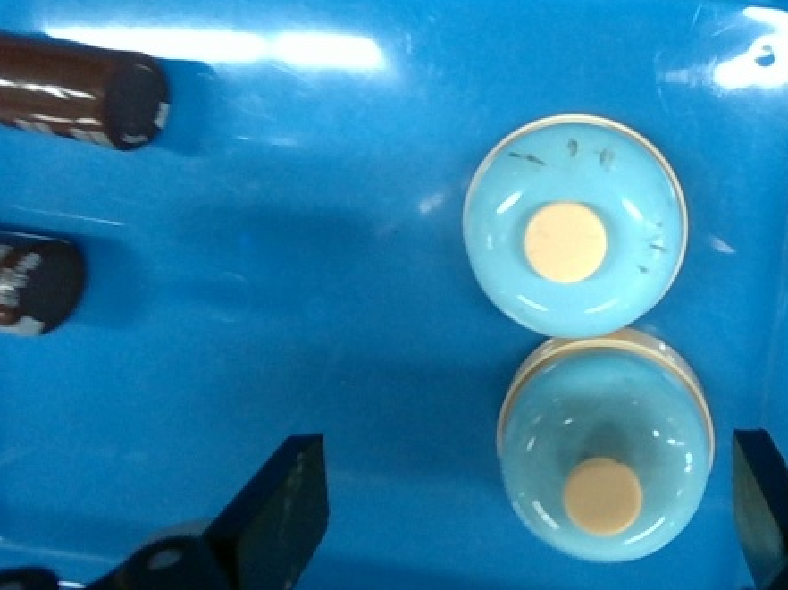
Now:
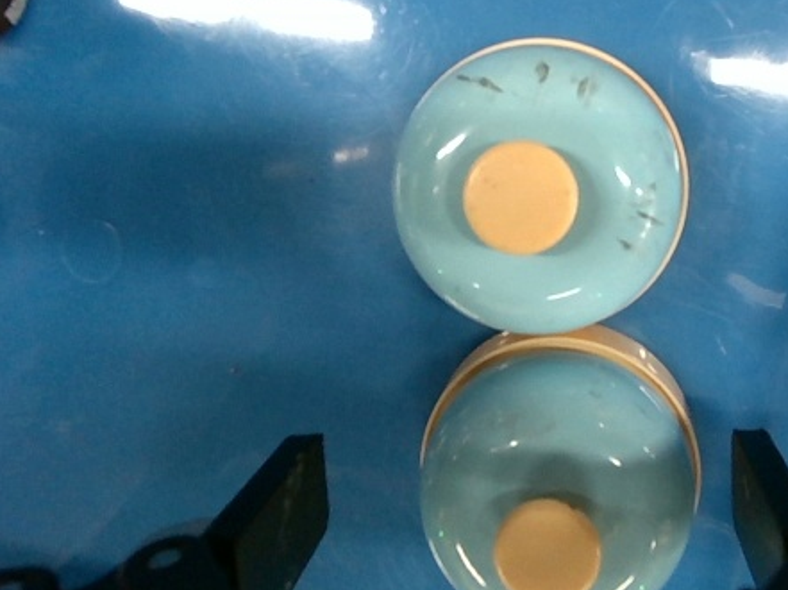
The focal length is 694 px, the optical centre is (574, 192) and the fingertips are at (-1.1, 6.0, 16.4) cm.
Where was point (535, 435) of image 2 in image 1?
[585, 414]
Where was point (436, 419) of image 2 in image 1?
[508, 408]
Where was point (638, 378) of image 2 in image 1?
[660, 366]
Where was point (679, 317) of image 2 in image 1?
[687, 315]
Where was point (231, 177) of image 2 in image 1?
[333, 233]
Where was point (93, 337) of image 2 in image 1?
[231, 365]
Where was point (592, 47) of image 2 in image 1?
[607, 118]
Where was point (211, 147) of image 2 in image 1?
[317, 211]
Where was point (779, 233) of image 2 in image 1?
[762, 245]
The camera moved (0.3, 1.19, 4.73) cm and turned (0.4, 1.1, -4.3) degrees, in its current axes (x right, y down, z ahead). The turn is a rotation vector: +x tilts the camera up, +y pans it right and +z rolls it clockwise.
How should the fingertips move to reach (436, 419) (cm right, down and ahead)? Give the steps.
Match in image 1: (508, 408)
Lens distortion: small
Without the rotation = (508, 408) rotated by (-0.4, -1.1, 4.3) degrees = (478, 408)
Shift in x = 478 - 436 = 42 px
Pixels from centre = 478 - 574 = -96 px
Depth = (focal length * move right - pixels from centre * move ahead) / shift = (694 * 0.3 - (-96) * 4.73) / 42 = (208.2 - (-454.08)) / 42 = 662.28 / 42 = 15.8 cm
Right of the camera = (x - centre x) * depth / focal length = (436 - 574) * 15.8 / 694 = -3.1 cm
Down from the camera = (y - centre y) * depth / focal length = (419 - 192) * 15.8 / 694 = 5.2 cm
From the fingertips = (right, down, depth) - fingertips = (-3.1, 5.2, 15.8) - (-1.1, 6.0, 16.4) = (-2.0, -0.8, -0.6) cm
Between the fingers? maybe
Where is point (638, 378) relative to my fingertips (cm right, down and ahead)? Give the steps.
Match in image 1: (660, 366)
Lens distortion: small
Without the rotation = (660, 366) rotated by (-0.4, -1.1, 4.3) degrees = (633, 376)
Shift in x = 633 - 638 = -5 px, too small to triangulate
Depth by eye ≈ 14.6 cm
Right of the camera = (x - centre x) * depth / focal length = (638 - 574) * 14.6 / 694 = 1.3 cm
Down from the camera = (y - centre y) * depth / focal length = (378 - 192) * 14.6 / 694 = 3.9 cm
From the fingertips = (right, down, depth) - fingertips = (1.3, 3.9, 14.6) - (-1.1, 6.0, 16.4) = (2.4, -2.1, -1.8) cm
Between the fingers? no
